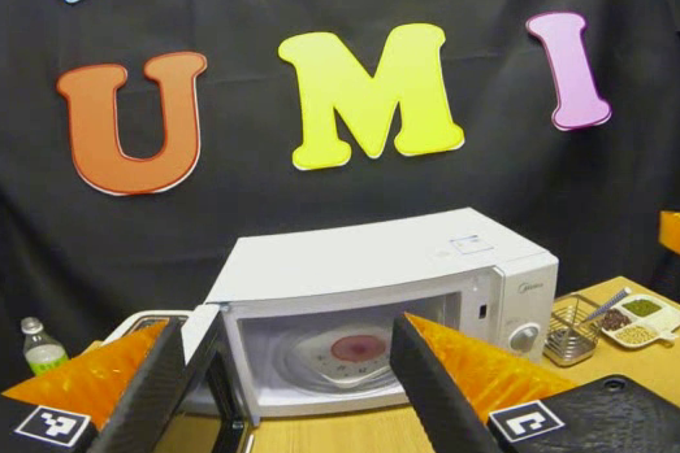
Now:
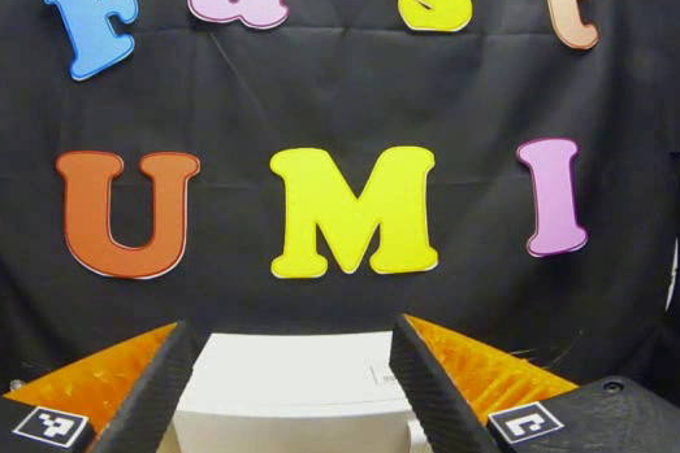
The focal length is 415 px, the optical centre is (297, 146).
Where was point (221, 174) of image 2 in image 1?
[229, 68]
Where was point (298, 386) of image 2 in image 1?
[346, 262]
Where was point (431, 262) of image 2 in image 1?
[457, 141]
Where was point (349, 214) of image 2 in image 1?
[366, 96]
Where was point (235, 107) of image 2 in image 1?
[237, 2]
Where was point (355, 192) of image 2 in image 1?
[370, 72]
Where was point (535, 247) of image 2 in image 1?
[560, 120]
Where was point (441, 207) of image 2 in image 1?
[459, 82]
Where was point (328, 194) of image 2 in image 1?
[342, 76]
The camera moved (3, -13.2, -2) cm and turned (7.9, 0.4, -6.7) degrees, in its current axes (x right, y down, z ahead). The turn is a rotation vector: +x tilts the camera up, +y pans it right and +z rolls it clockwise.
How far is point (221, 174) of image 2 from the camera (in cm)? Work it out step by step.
Same point in image 1: (229, 68)
Lens distortion: too large to triangulate
Depth ≈ 79.2 cm
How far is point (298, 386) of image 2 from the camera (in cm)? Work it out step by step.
Same point in image 1: (346, 262)
Lens distortion: too large to triangulate
Depth ≈ 45.6 cm
